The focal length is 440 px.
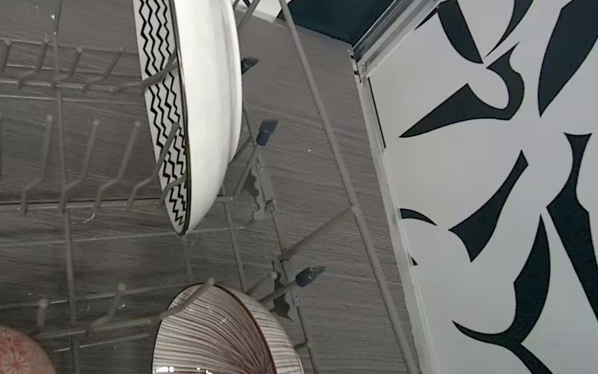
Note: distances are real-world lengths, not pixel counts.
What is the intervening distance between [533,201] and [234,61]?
0.370 meters

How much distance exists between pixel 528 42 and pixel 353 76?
0.657 ft

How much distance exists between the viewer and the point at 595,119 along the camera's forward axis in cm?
45.2

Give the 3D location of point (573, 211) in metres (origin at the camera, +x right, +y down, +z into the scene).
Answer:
(0.236, 0.018, 0.455)

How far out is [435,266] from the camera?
22.37 inches

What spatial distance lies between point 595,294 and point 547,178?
0.338 ft

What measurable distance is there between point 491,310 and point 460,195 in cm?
12.0

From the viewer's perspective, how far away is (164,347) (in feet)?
0.944

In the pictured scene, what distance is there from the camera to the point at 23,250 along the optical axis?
11.86 inches

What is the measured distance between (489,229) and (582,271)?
0.091 metres

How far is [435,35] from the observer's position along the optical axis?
622mm

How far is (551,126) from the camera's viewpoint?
0.482m

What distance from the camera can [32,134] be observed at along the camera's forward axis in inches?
13.43

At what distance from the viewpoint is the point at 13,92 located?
34.7cm

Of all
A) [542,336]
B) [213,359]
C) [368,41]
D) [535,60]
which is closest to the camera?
[213,359]

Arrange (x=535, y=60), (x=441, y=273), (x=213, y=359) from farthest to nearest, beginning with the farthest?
(x=441, y=273), (x=535, y=60), (x=213, y=359)

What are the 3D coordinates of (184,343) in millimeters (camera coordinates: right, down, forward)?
(-76, 94, 283)

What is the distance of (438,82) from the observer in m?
0.607

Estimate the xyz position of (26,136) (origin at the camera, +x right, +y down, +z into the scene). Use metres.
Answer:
(-0.232, -0.040, 0.338)

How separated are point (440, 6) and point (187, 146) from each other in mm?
519

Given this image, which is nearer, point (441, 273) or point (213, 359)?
point (213, 359)

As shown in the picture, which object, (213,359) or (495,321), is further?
(495,321)
